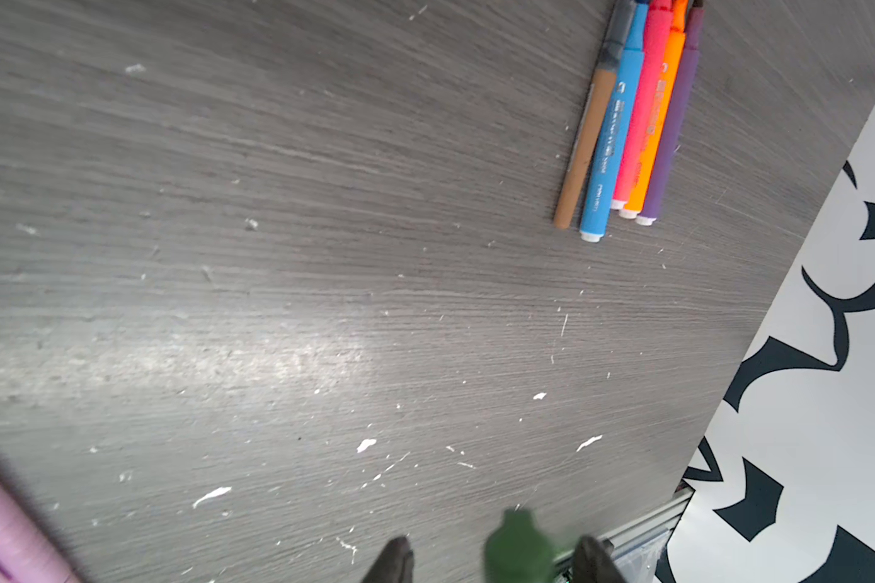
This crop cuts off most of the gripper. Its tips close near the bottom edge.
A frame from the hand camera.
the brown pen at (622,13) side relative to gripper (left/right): right
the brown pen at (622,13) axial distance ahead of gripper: 193 millimeters
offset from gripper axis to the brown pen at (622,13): 69 millimeters to the right, 123 millimeters up
